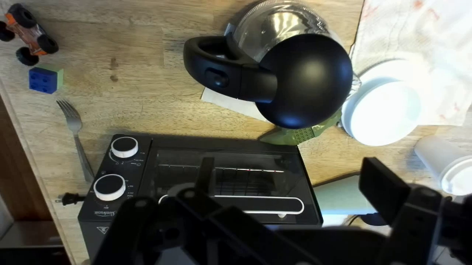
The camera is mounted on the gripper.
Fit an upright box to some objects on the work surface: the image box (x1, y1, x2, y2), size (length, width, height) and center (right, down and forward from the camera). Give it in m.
1. blue toy block: [29, 67, 62, 94], [0.034, 0.033, 0.041], [-0.306, -0.090, 0.445] m

